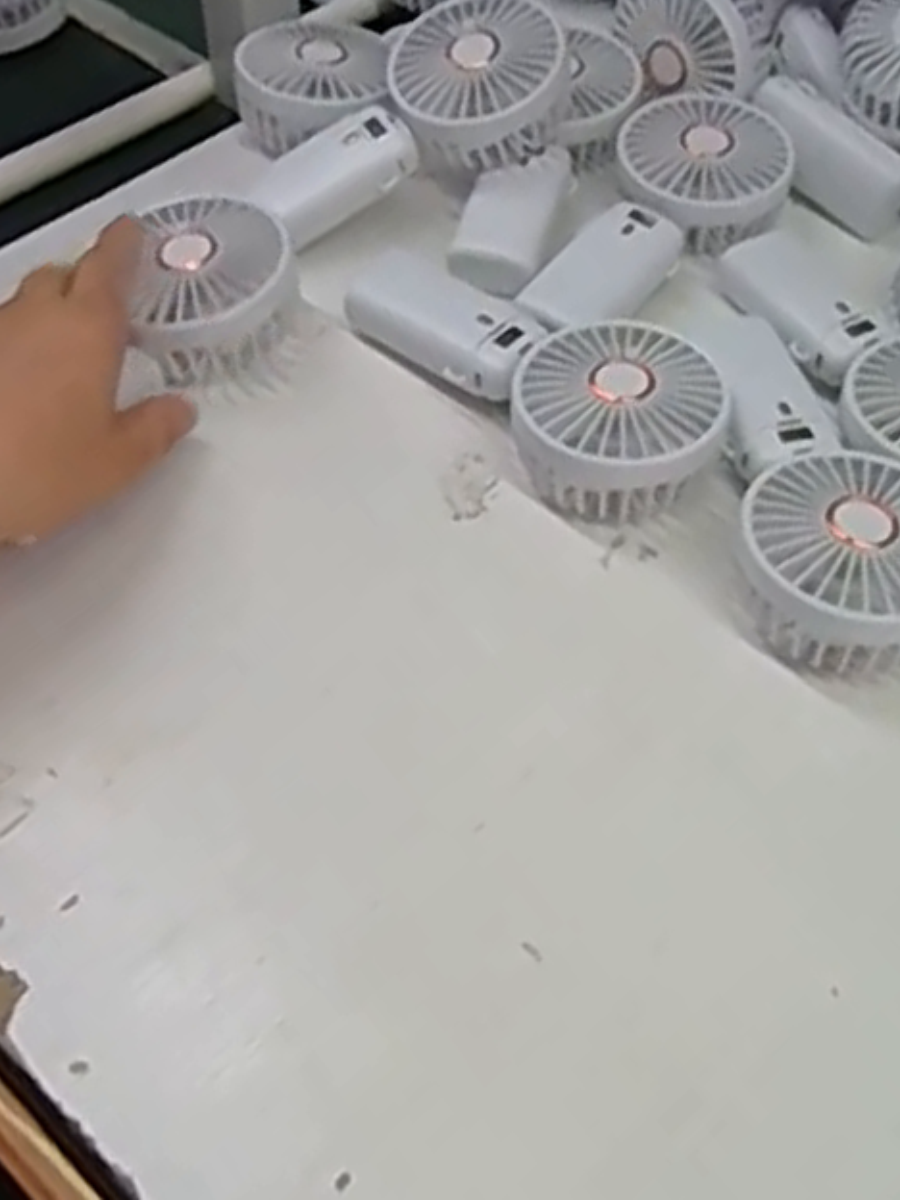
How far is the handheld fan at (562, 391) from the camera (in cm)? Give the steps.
Edge pixels: (349, 320), (728, 429)
Actual size ~ 16.8 cm
Size in pixels = sqrt((728 - 349)**2 + (429 - 320)**2) = 394 px
Focal length ~ 1310 px
Depth = focal length * actual size / size in pixels = 1310 * 16.8 / 394 = 55.9 cm
